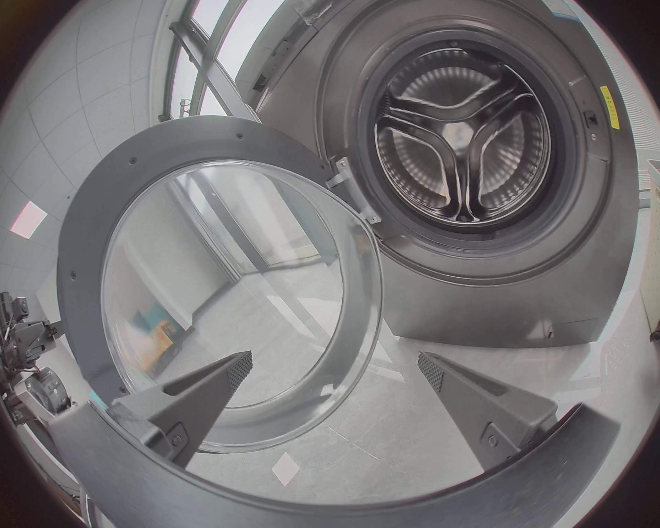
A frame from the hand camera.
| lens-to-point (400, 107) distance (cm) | 36.7 |
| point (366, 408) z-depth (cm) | 39.6 |
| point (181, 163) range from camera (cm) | 12.8 |
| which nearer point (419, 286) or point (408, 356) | point (419, 286) |
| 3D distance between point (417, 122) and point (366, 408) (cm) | 77.8 |
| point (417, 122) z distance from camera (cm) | 37.1 |
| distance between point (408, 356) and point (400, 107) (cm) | 70.3 |
